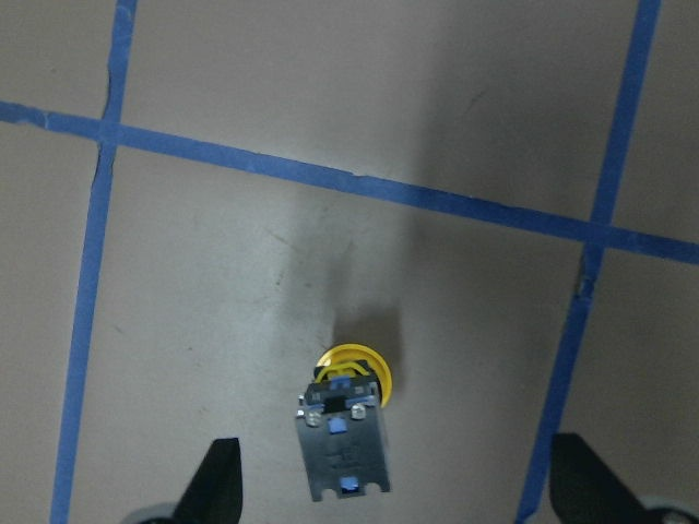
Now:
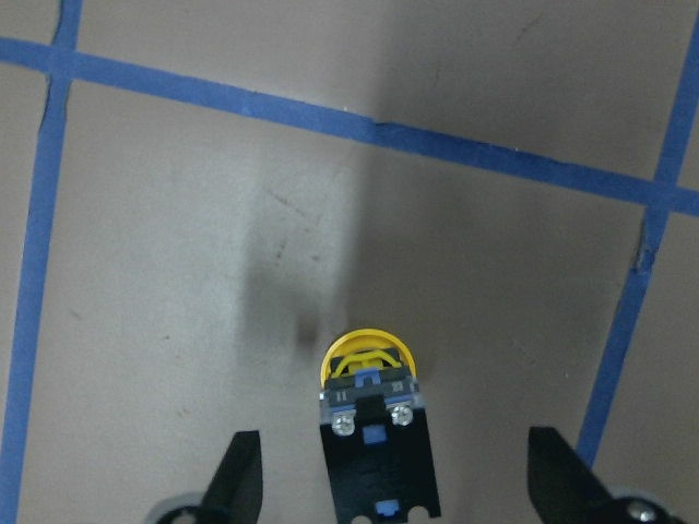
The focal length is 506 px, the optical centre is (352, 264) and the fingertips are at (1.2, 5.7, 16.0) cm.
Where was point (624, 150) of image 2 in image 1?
[563, 196]
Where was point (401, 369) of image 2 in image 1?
[368, 377]
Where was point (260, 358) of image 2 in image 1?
[264, 367]
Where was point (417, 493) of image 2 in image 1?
[371, 473]
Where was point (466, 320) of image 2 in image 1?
[434, 337]
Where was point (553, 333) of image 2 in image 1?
[509, 350]
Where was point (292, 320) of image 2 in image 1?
[289, 336]
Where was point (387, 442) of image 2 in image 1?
[347, 432]
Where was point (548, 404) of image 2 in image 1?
[507, 411]
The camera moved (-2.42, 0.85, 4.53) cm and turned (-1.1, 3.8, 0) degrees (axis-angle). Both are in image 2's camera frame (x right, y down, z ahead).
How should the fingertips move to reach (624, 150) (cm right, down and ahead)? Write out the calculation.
Same point in image 1: (563, 196)
Lens distortion: small
With the camera's turn undone = (563, 196) rotated by (1.1, -3.8, 0) degrees = (525, 188)
Disparity in x = 525 - 624 = -99 px
Pixels from centre = 525 - 352 = 173 px
Depth = (focal length · move right - pixels from centre · move ahead) / disparity = (506 · (-2.42) - 173 · 4.53) / (-99) = (-1224.52 - 783.69) / (-99) = -2008.21 / (-99) = 20.3 cm
Right of the camera = (x - centre x) · depth / focal length = (624 - 352) · 20.3 / 506 = 10.9 cm
Down from the camera = (y - centre y) · depth / focal length = (150 - 264) · 20.3 / 506 = -4.6 cm
Offset = (right, down, depth) - fingertips = (10.9, -4.6, 20.3) - (1.2, 5.7, 16.0) = (9.7, -10.3, 4.3) cm
Is that point where the fingertips would close? no
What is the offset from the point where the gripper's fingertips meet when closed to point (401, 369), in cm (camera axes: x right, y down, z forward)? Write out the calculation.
Same point in image 1: (368, 377)
Lens distortion: small
With the camera's turn undone = (368, 377) rotated by (1.1, -3.8, 0) degrees = (334, 367)
Disparity in x = 334 - 401 = -67 px
Pixels from centre = 334 - 352 = -18 px
Depth = (focal length · move right - pixels from centre · move ahead) / disparity = (506 · (-2.42) - (-18) · 4.53) / (-67) = (-1224.52 - (-81.54)) / (-67) = -1142.98 / (-67) = 17.1 cm
Right of the camera = (x - centre x) · depth / focal length = (401 - 352) · 17.1 / 506 = 1.7 cm
Down from the camera = (y - centre y) · depth / focal length = (369 - 264) · 17.1 / 506 = 3.5 cm
Offset = (right, down, depth) - fingertips = (1.7, 3.5, 17.1) - (1.2, 5.7, 16.0) = (0.5, -2.2, 1.1) cm
Is that point where the fingertips would close? no
